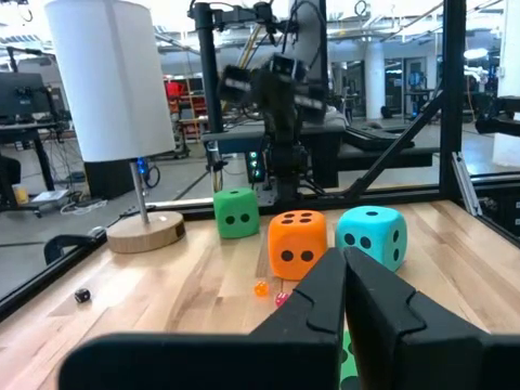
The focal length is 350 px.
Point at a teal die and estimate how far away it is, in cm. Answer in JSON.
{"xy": [372, 229], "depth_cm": 46.8}
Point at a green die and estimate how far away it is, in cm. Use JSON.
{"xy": [235, 204], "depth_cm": 64.9}
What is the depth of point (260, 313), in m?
0.423
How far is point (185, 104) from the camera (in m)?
4.831
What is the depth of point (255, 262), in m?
0.558
